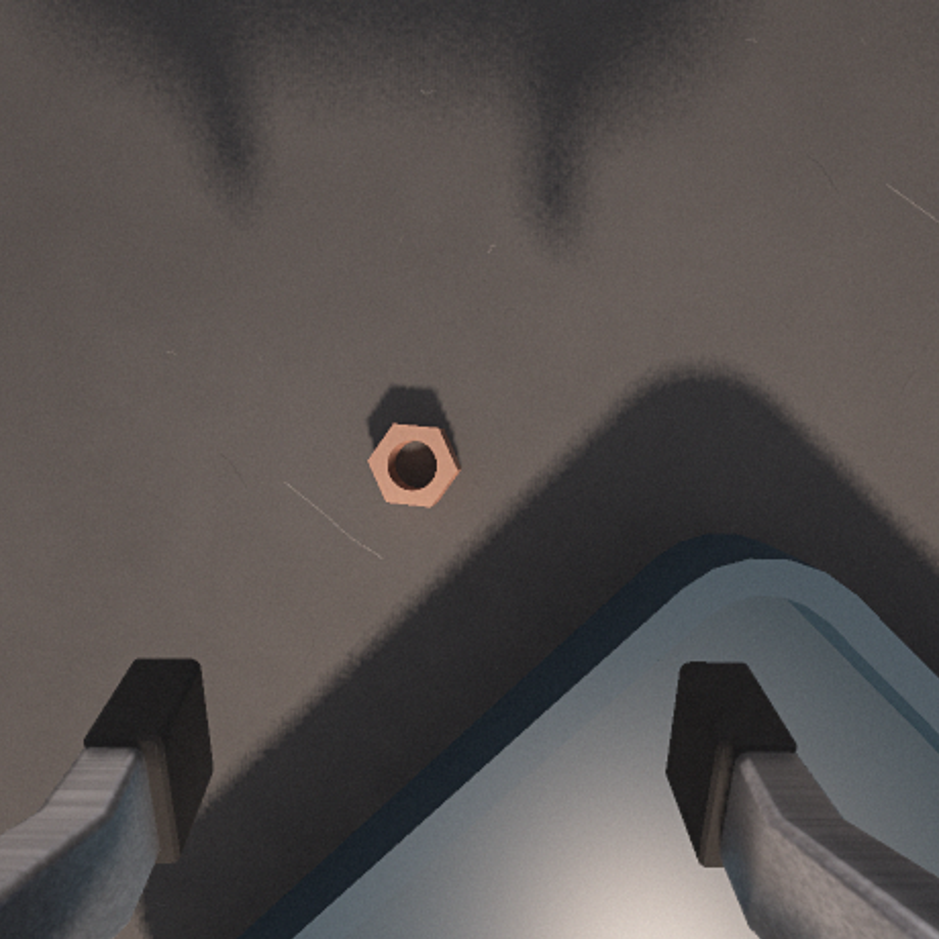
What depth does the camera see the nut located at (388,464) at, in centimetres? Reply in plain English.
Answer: The distance between the lens and the nut located at (388,464) is 19.5cm.
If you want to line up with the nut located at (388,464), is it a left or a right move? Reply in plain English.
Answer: To reach the nut located at (388,464), the hand has to go left.
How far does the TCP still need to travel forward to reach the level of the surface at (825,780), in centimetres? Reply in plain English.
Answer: Looking down the gripper's axis, the fingertips are behind the surface at (825,780) by 6.7cm.
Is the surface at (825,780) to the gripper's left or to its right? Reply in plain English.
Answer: The side of the gripper that the surface at (825,780) is on is the right.
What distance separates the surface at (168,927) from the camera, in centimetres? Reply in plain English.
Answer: The camera sees the surface at (168,927) at a depth of 22.1cm.
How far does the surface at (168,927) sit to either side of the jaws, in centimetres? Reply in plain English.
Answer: The TCP must translate sideways to align with the surface at (168,927), by 7.6cm to the left.
